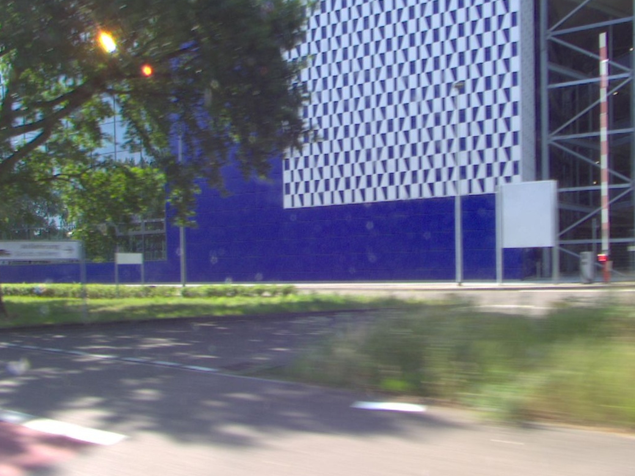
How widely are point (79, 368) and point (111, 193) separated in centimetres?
1496

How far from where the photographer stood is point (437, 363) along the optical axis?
223 inches

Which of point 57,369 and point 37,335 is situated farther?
point 37,335

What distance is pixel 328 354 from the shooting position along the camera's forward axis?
24.5 ft

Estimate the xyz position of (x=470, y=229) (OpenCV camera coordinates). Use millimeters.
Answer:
(8524, -440, 33477)

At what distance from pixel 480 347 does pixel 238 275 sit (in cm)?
3586

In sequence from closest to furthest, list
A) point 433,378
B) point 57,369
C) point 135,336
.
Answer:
1. point 433,378
2. point 57,369
3. point 135,336

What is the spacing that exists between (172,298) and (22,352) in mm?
14425

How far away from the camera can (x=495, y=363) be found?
18.0 feet

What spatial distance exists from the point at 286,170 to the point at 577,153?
2154 centimetres

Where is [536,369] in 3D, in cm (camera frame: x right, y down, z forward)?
(202, 117, 547)

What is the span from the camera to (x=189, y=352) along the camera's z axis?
922 centimetres

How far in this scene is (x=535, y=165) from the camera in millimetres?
36168

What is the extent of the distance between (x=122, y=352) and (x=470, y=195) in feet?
89.3

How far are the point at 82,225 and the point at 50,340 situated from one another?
11922mm

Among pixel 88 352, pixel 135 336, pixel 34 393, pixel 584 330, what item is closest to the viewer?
pixel 34 393

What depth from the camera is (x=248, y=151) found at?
784 inches

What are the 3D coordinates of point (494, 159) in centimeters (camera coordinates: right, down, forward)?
(962, -409, 3290)

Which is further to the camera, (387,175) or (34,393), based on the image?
(387,175)

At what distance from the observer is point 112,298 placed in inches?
1045

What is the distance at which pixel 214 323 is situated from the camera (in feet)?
46.6

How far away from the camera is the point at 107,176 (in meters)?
22.4

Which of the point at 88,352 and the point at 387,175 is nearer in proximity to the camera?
the point at 88,352
